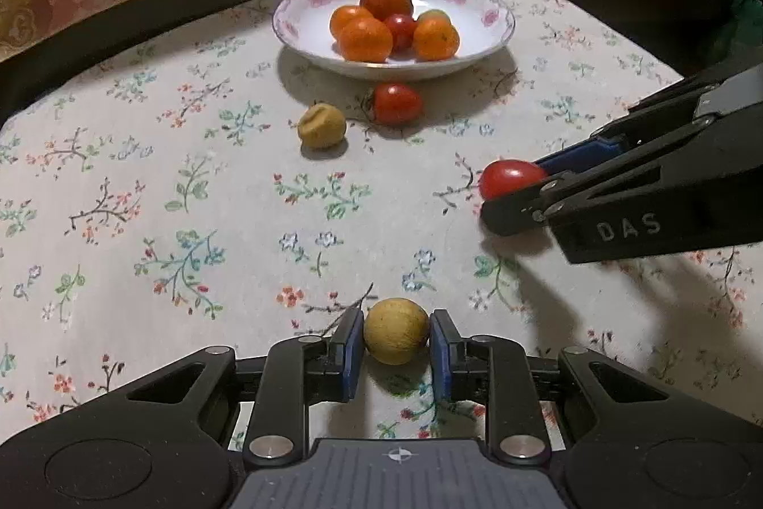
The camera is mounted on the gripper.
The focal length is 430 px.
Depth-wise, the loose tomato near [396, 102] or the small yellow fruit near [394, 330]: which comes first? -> the small yellow fruit
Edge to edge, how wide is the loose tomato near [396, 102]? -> around 3.1 centimeters
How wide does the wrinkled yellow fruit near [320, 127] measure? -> around 2.8 centimeters
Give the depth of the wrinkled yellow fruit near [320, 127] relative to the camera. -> around 22.8 centimeters
